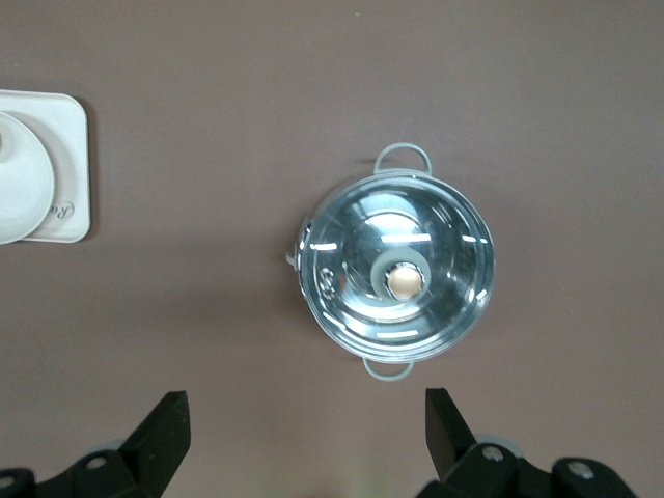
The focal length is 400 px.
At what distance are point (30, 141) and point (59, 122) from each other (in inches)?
2.12

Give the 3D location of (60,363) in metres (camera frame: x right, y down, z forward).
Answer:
(-0.452, 0.187, 0.656)

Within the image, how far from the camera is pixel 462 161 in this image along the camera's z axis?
1.961 ft

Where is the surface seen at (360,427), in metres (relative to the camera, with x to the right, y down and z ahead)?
(0.043, 0.297, 0.671)

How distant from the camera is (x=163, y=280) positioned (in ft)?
2.077

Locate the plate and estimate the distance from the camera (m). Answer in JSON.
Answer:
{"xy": [21, 180], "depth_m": 0.606}

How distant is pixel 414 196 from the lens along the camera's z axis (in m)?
0.538

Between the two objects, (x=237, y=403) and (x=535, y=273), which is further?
(x=237, y=403)

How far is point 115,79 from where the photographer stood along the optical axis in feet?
1.916

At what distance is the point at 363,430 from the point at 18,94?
744 mm

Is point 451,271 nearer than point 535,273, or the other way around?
point 451,271

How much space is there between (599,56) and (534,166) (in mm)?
175

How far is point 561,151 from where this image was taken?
0.594 meters

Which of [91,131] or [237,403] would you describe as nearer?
[91,131]

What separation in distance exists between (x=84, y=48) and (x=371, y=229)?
49.4 cm

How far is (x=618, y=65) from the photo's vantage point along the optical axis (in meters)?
0.574

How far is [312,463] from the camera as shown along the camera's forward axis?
26.86 inches

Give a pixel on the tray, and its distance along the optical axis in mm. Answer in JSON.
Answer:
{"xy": [62, 167], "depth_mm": 603}

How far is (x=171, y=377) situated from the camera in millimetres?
659
